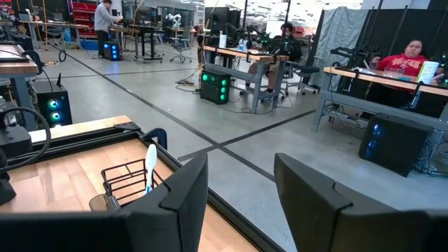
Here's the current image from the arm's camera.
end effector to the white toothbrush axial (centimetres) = 16.7
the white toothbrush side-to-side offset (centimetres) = left 10.4
